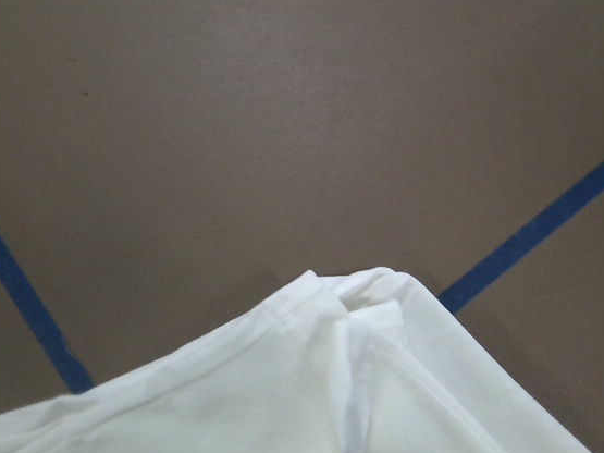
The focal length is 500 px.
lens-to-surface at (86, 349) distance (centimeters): 22
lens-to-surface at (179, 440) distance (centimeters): 20
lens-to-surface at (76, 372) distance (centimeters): 22
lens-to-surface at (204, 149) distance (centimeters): 24
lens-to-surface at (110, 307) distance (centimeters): 22
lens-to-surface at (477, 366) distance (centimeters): 20
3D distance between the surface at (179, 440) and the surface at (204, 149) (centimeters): 13
